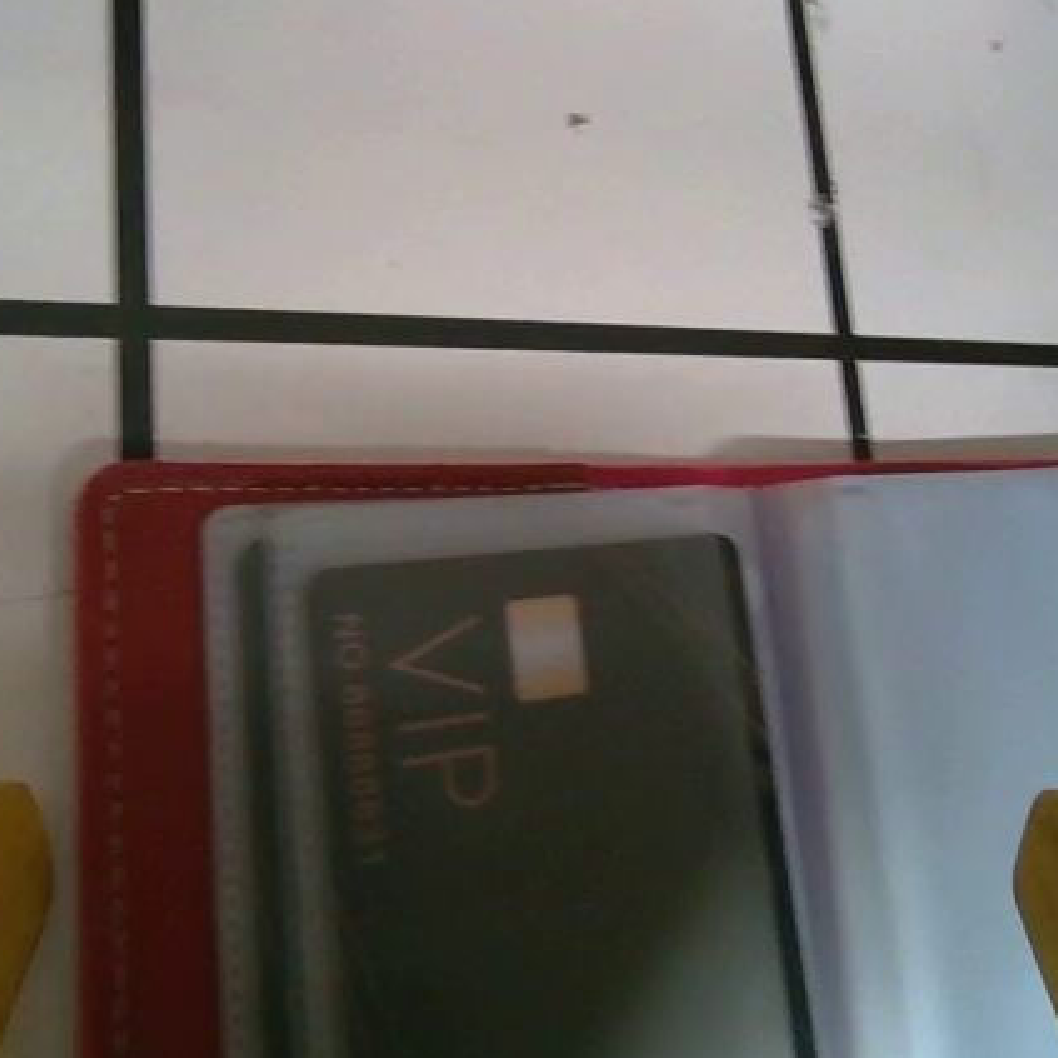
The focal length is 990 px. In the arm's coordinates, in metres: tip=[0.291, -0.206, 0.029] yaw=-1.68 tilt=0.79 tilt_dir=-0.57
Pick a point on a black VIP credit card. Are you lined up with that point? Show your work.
Black VIP credit card: at (564, 894)
Spot straight below the gripper: (492, 824)
Offset right in the picture ≈ 0.009 m
Offset up in the picture ≈ -0.007 m
Picture right, in the arm's axes = (cos(yaw), sin(yaw)) = (cos(-1.68), sin(-1.68)) = (-0.109, -0.994)
Picture up, in the arm's axes = (-sin(yaw), cos(yaw)) = (0.994, -0.109)
Move = offset right × picture right + offset up × picture up = 0.009 × (-0.109, -0.994) + (-0.007) × (0.994, -0.109) = (-0.008, -0.008) m
New position = tip + move = (0.291, -0.206) + (-0.008, -0.008) = (0.283, -0.214) m
Distance to move = √((-0.008)² + (-0.008)²) = 0.011 m
Lined up (within 0.02 m)? 0.011 < 0.02, so yes
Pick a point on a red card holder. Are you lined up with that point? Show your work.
Red card holder: at (148, 956)
Spot straight below the gripper: (492, 824)
Offset right in the picture ≈ -0.032 m
Offset up in the picture ≈ -0.012 m
Picture right, in the arm's axes = (cos(yaw), sin(yaw)) = (cos(-1.68), sin(-1.68)) = (-0.109, -0.994)
Picture up, in the arm's axes = (-sin(yaw), cos(yaw)) = (0.994, -0.109)
Move = offset right × picture right + offset up × picture up = -0.032 × (-0.109, -0.994) + (-0.012) × (0.994, -0.109) = (-0.008, 0.033) m
New position = tip + move = (0.291, -0.206) + (-0.008, 0.033) = (0.283, -0.173) m
Distance to move = √((-0.008)² + 0.033²) = 0.034 m
Lined up (within 0.02 m)? 0.034 ≥ 0.02, so no
